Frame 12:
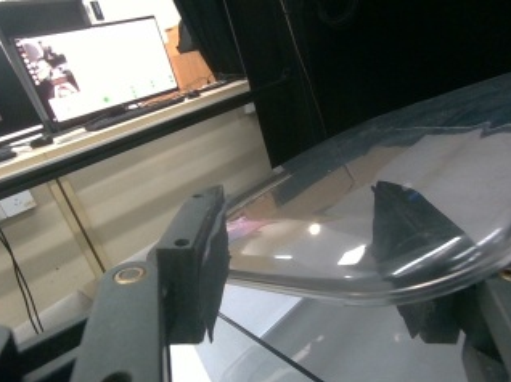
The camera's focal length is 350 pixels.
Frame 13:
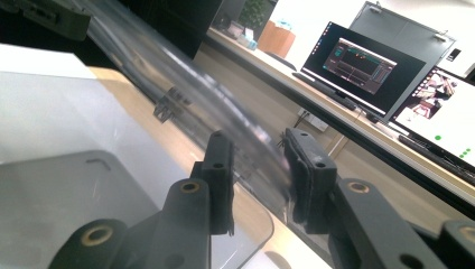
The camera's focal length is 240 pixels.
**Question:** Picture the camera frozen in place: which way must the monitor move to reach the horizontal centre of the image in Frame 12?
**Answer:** right

